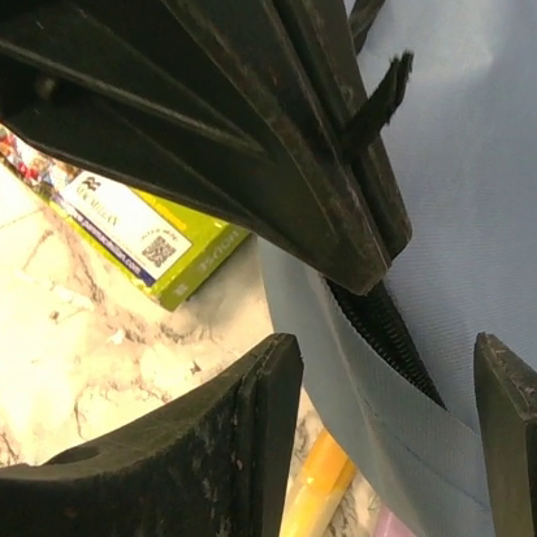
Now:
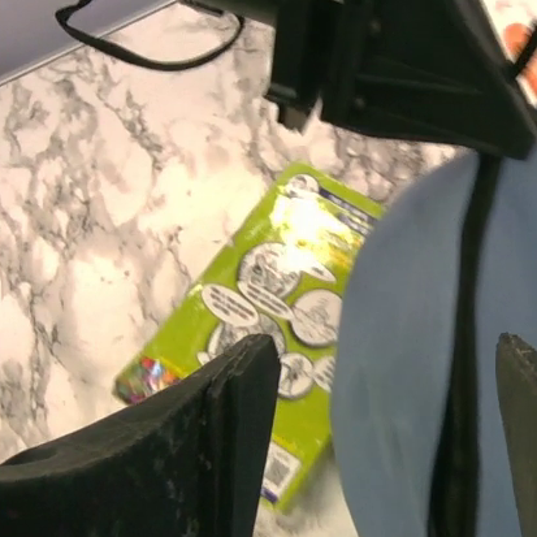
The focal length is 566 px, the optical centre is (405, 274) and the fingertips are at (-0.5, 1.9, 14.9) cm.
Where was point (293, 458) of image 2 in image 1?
[182, 238]
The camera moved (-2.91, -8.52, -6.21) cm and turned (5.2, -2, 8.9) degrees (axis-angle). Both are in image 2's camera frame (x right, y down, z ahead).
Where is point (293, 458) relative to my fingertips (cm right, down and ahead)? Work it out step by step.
In image 1: (182, 238)
Lens distortion: small
Corrected for the turn = (182, 238) rotated by (-5.2, 2, -8.9) degrees = (205, 322)
Parallax in y = 322 - 458 = -136 px
Pixels from centre = 322 - 274 = 48 px
Depth = (focal length * move down - pixels from centre * move ahead) / parallax = (566 * (-8.52) - 48 * (-6.21)) / (-136) = (-4822.32 - (-298.08)) / (-136) = -4524.24 / (-136) = 33.3 cm
Right of the camera = (x - centre x) * depth / focal length = (293 - 405) * 33.3 / 566 = -6.6 cm
Down from the camera = (y - centre y) * depth / focal length = (458 - 274) * 33.3 / 566 = 10.8 cm
From the fingertips = (right, down, depth) - fingertips = (-6.6, 10.8, 33.3) - (-0.5, 1.9, 14.9) = (-6.1, 8.9, 18.4) cm
Would the fingertips close on that exact spot? no
